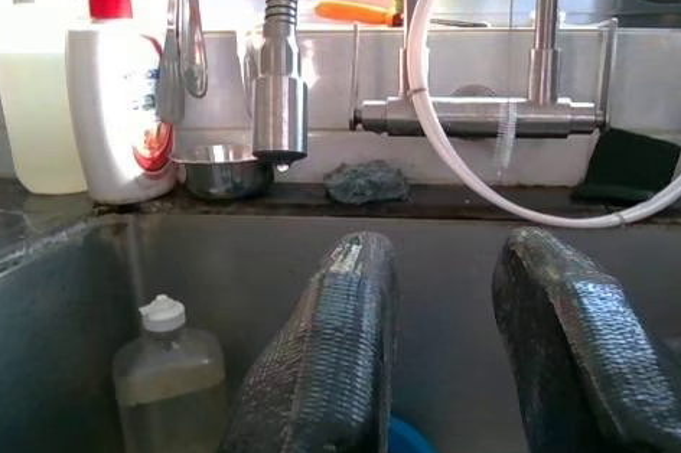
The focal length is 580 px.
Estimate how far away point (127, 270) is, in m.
0.44
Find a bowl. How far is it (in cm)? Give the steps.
Location: (220, 172)
Edges: (181, 172), (273, 172)
Apparent size = 273 - 181 = 92 px
Actual size: about 7.1 cm
Depth = focal length * actual size / apparent size = 580 * 7.1 / 92 = 44.8 cm
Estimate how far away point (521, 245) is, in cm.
9.0
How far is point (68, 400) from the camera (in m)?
0.38
